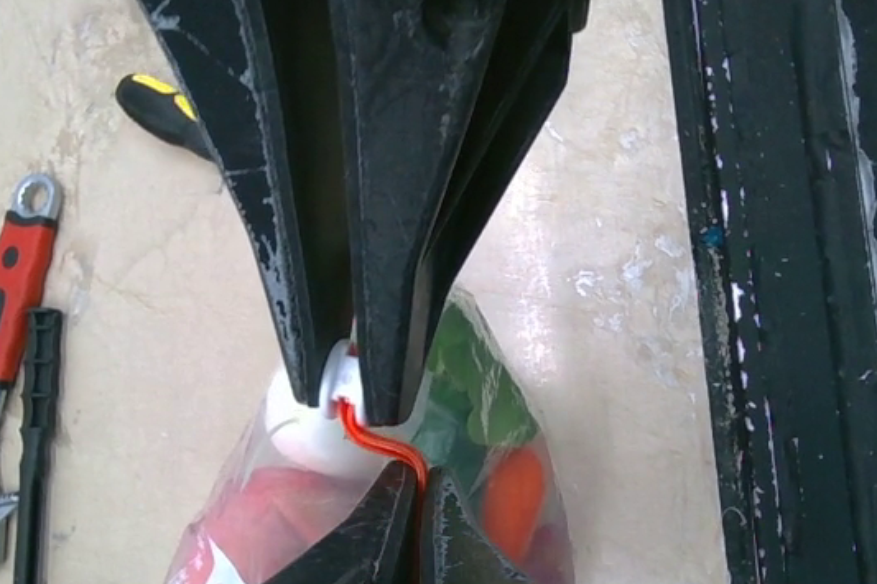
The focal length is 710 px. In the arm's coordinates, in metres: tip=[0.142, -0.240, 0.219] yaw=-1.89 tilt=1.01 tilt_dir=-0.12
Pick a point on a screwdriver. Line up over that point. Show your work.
Screwdriver: at (150, 99)
Spot straight below the gripper: (567, 468)
Error right in the image ≈ -0.226 m
Error up in the image ≈ 0.205 m
Image right, in the arm's axes = (cos(yaw), sin(yaw)) = (cos(-1.89), sin(-1.89)) = (-0.314, -0.949)
Image up, in the arm's axes = (-sin(yaw), cos(yaw)) = (0.949, -0.314)
Move = error right × image right + error up × image up = -0.226 × (-0.314, -0.949) + 0.205 × (0.949, -0.314) = (0.266, 0.150) m
New position = tip + move = (0.142, -0.240) + (0.266, 0.150) = (0.408, -0.090) m
Distance to move = √(0.266² + 0.150²) = 0.305 m
Lined up already (within 0.02 m)? 0.305 ≥ 0.02, so no
